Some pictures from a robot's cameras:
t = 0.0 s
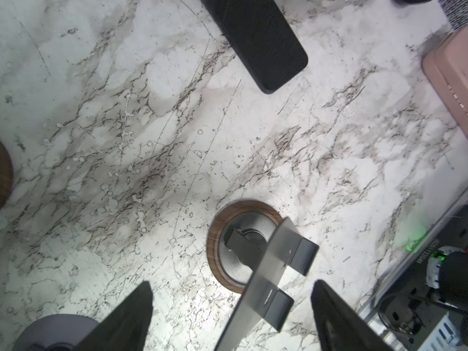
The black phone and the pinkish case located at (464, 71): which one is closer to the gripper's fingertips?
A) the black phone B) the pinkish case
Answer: A)
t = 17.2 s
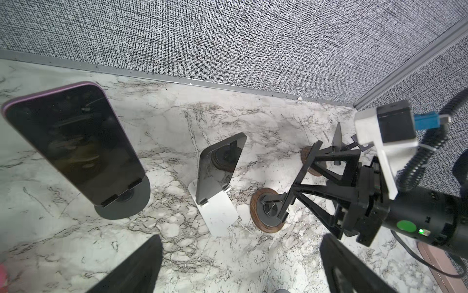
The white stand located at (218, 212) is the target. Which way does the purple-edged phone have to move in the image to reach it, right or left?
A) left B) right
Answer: B)
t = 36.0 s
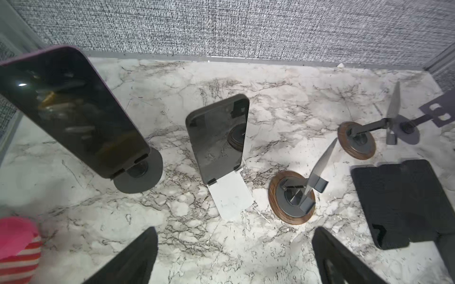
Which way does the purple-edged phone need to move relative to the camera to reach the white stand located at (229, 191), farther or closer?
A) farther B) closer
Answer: A)
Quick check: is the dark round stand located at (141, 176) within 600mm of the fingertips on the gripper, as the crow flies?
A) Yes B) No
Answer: A)
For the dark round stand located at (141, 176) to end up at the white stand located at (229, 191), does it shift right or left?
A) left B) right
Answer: B)
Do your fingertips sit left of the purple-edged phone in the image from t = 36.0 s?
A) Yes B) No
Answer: B)
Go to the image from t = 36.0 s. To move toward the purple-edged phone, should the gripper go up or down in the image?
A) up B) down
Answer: A)
